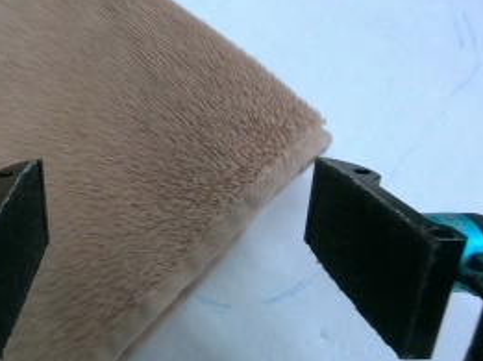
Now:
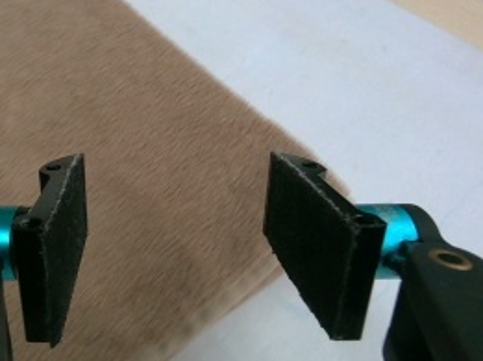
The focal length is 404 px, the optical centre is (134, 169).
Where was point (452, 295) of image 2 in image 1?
on the gripper
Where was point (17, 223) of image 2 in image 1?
on the gripper
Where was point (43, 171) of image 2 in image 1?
on the gripper
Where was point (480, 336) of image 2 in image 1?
on the gripper
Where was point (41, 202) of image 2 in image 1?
on the gripper
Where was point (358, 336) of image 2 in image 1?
on the gripper
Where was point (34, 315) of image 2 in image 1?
on the gripper
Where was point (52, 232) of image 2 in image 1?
on the gripper
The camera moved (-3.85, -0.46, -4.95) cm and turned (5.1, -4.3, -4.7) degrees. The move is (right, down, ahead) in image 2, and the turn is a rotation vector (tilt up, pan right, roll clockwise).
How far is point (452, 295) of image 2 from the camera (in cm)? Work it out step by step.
Same point in image 1: it moves with the camera, so can't triangulate
Depth by eye ≈ 5.8 cm
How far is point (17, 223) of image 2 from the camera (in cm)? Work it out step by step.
Same point in image 1: it moves with the camera, so can't triangulate
Depth by eye ≈ 7.6 cm
